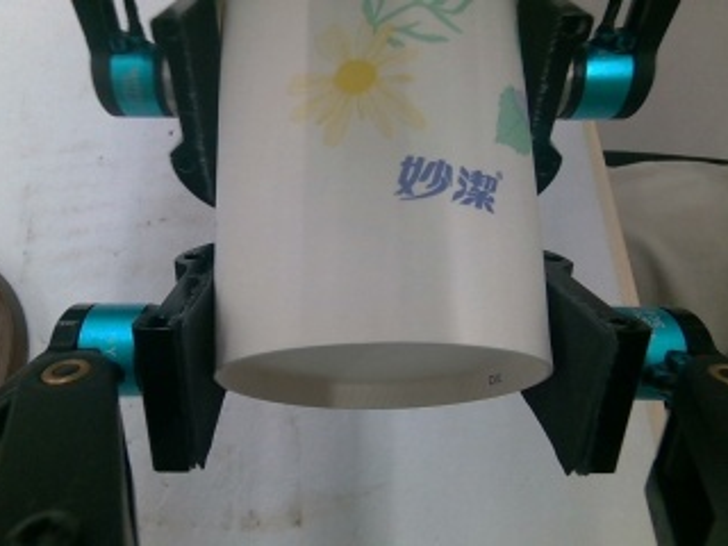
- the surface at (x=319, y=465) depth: 19.1 centimeters
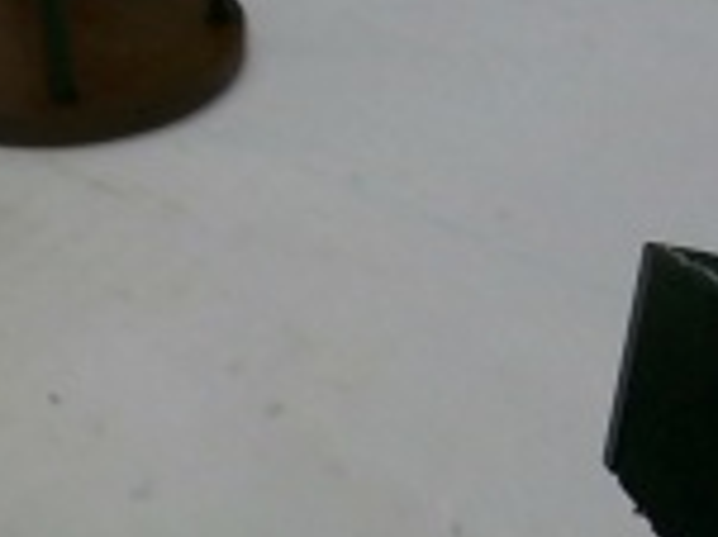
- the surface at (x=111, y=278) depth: 23.6 centimeters
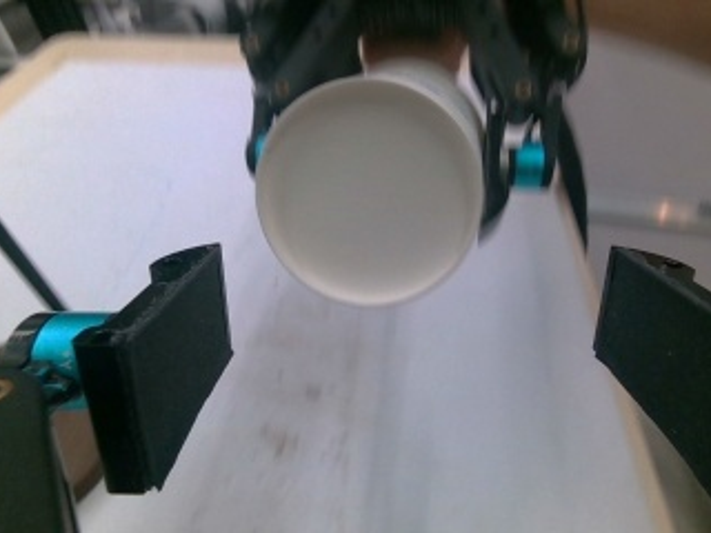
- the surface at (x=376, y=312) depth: 29.9 centimeters
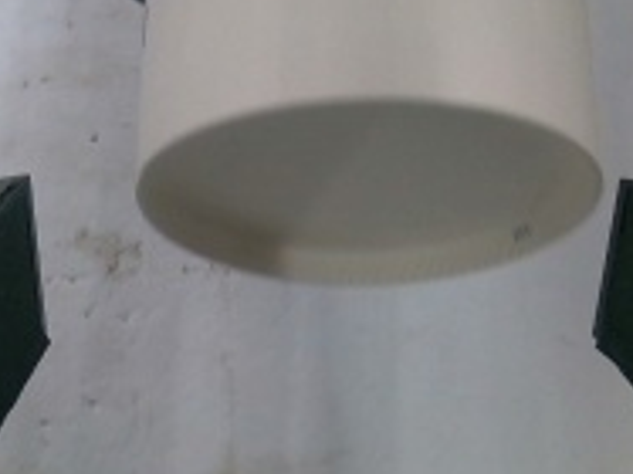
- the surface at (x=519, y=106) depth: 7.4 centimeters
